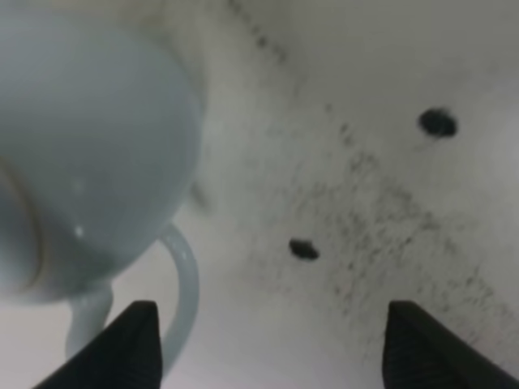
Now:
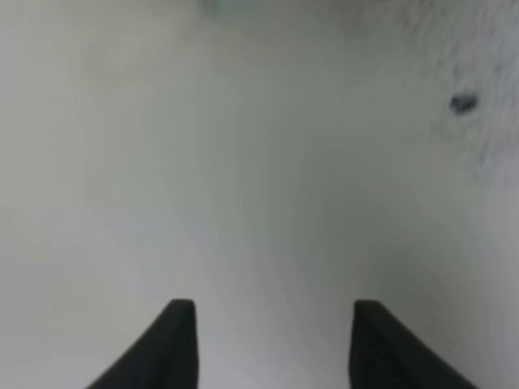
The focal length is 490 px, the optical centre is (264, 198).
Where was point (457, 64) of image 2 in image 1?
hidden
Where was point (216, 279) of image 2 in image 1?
out of view
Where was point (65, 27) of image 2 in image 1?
out of view
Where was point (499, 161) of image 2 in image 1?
out of view
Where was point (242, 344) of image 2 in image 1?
out of view
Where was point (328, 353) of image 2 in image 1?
out of view
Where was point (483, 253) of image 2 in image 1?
out of view
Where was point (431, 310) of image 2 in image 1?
out of view
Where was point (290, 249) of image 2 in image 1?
out of view
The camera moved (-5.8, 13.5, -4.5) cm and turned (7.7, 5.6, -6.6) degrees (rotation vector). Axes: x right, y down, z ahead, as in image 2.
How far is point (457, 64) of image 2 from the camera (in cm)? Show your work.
Same point in image 1: hidden, so can't triangulate
Estimated depth ≈ 21.3 cm
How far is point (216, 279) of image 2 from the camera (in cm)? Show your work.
Same point in image 1: out of view, so can't triangulate
Estimated depth ≈ 28.9 cm
